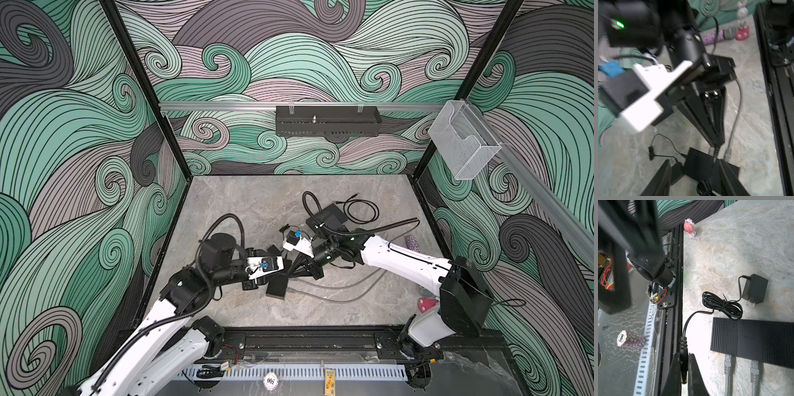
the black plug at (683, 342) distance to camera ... 9 cm
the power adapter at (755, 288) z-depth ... 25 cm
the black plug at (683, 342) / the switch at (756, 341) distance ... 17 cm
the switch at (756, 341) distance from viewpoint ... 21 cm
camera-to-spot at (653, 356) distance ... 30 cm
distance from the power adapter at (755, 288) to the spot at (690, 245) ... 29 cm
